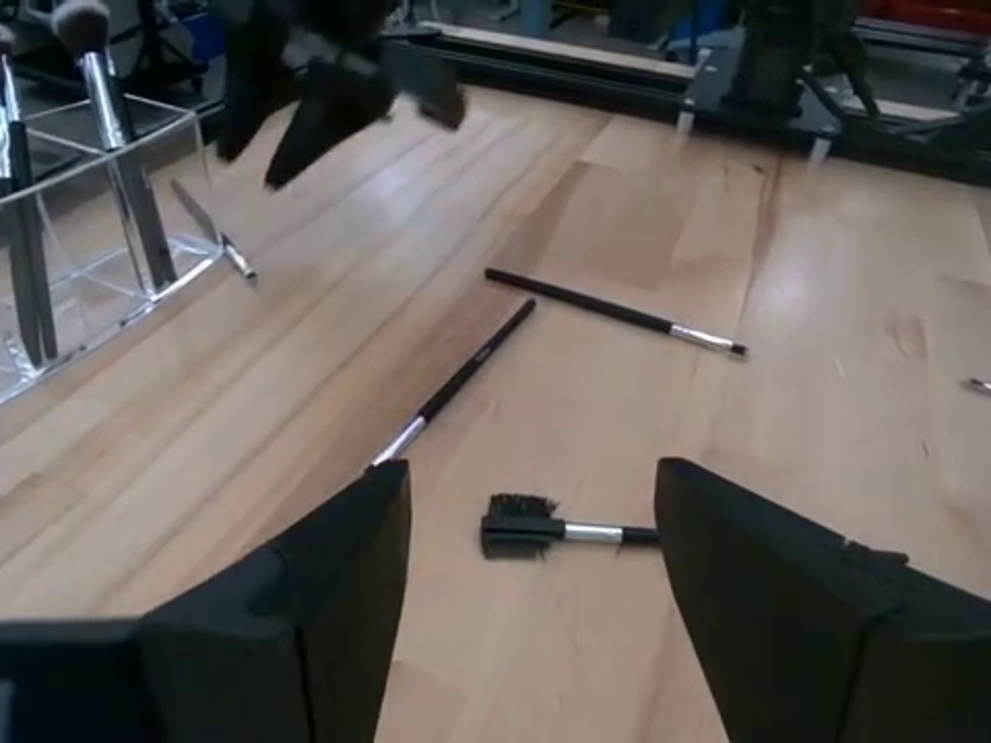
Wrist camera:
Q1. If the thin black makeup brush at (85, 42) tows the silver ferrule at (581, 533) behind it, which way is the pair heading in the image, left or right?
A1. left

Q2. If you cut the photo vertically between the silver ferrule at (581, 533) and the thin black makeup brush at (85, 42), would the thin black makeup brush at (85, 42) be on the right-hand piece?
A2. no

